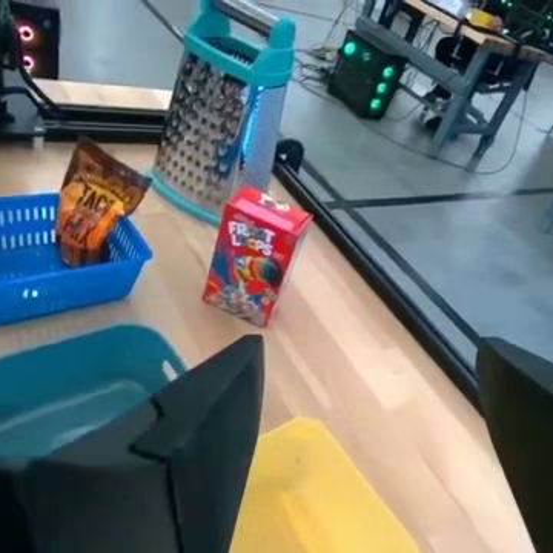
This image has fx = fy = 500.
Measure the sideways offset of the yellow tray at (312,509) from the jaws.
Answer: 2 cm left.
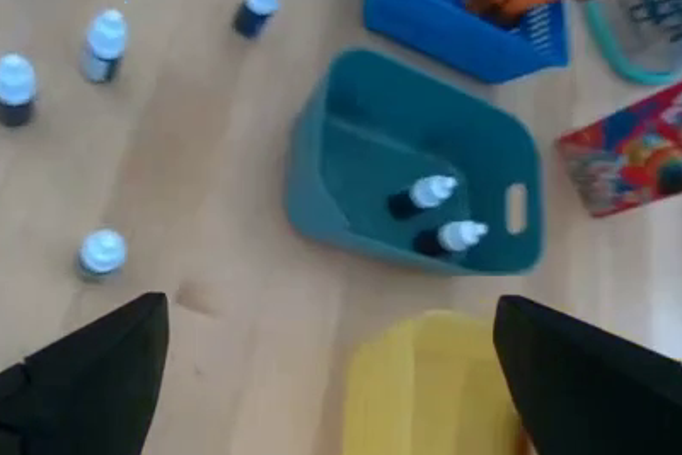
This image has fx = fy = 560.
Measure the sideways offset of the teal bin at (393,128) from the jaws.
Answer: 6 cm right.
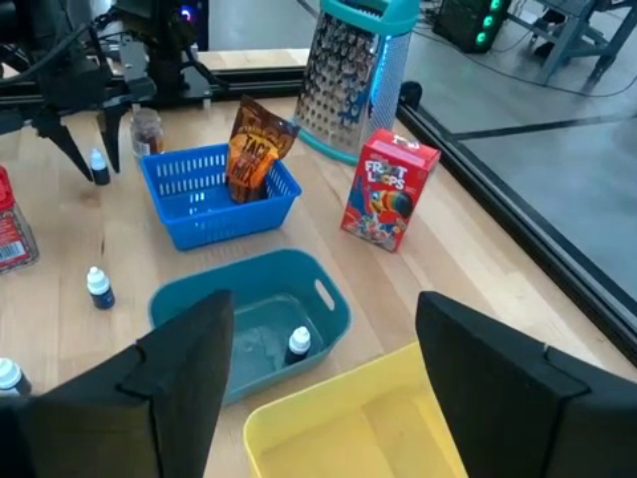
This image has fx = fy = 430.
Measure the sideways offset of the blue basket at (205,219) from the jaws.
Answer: 10 cm left.
